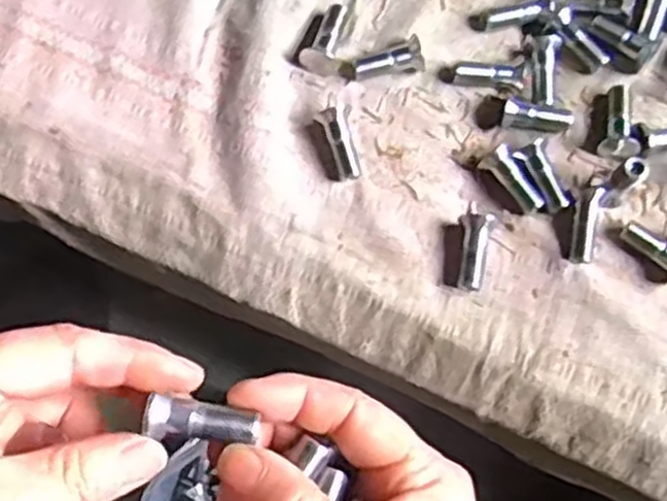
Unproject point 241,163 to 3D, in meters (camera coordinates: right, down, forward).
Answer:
(-0.045, -0.042, 0.396)

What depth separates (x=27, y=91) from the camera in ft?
1.315

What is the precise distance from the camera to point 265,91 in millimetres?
403

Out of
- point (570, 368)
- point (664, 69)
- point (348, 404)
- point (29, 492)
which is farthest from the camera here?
point (664, 69)

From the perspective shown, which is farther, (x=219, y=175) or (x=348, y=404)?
(x=219, y=175)

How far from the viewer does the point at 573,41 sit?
418mm

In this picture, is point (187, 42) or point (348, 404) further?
point (187, 42)

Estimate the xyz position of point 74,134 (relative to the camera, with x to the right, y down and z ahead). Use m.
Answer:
(-0.126, -0.056, 0.397)

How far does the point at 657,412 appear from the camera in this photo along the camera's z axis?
1.258 ft

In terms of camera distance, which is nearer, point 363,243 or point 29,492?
point 29,492

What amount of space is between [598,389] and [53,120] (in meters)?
0.292

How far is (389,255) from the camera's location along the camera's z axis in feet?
1.288

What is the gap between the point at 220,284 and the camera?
0.401m

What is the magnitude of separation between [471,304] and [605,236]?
0.248ft

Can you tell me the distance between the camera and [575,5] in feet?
1.388

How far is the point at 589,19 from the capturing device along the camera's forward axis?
419 millimetres

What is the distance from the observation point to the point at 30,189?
405 mm

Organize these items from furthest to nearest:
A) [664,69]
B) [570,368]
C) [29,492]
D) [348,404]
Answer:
[664,69]
[570,368]
[348,404]
[29,492]

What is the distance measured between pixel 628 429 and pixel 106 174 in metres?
0.279

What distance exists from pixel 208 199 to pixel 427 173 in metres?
0.109

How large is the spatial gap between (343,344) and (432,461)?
0.152m

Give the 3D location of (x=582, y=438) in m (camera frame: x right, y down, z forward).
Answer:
(0.121, 0.092, 0.397)

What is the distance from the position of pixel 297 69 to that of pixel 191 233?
9.9 centimetres
